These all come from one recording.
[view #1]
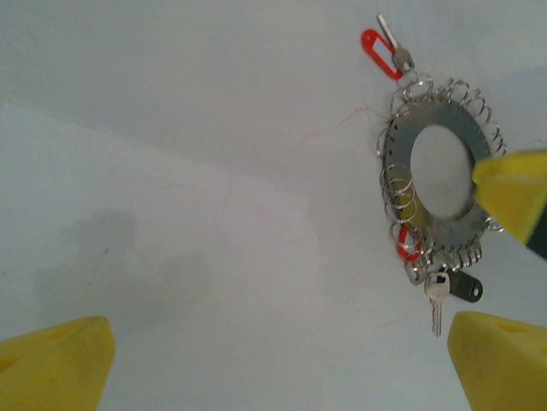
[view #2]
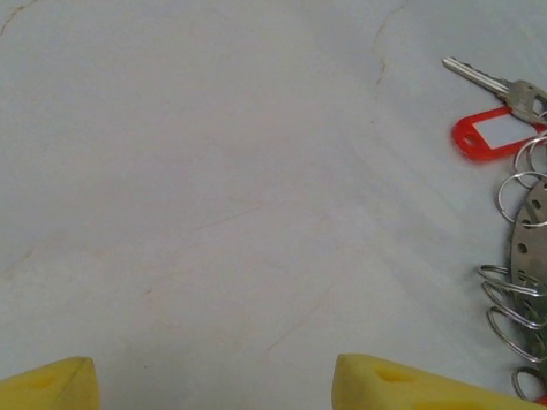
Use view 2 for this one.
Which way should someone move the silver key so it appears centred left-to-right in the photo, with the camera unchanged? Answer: Left
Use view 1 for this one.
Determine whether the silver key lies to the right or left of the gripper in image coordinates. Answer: Right
